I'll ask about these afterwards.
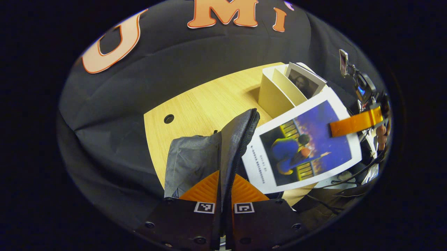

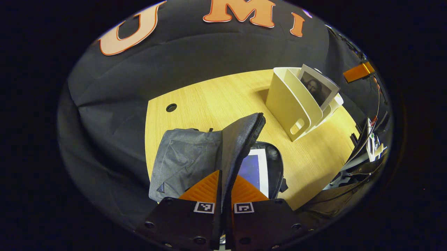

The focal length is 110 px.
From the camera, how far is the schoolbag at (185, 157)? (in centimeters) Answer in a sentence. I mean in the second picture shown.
The distance from the camera to the schoolbag at (185, 157) is 31.6 centimeters.
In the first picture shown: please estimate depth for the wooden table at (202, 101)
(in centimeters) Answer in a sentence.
From the lens, the wooden table at (202, 101) is about 51.5 centimeters away.
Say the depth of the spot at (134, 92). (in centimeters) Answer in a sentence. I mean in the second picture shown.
From the lens, the spot at (134, 92) is about 39.7 centimeters away.
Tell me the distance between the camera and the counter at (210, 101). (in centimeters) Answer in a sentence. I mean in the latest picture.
The distance between the camera and the counter at (210, 101) comes out to 47.6 centimeters.
